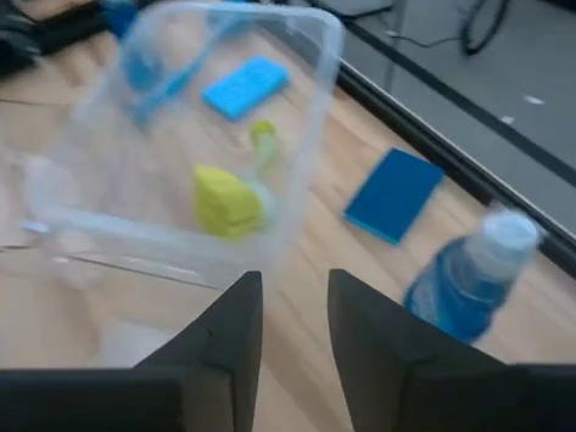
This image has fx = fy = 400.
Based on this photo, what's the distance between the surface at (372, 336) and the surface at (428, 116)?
approximately 68.0 inches
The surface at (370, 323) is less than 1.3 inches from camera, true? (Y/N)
N
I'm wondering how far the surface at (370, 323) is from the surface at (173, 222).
approximately 14.4 inches
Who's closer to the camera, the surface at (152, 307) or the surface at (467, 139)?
the surface at (152, 307)
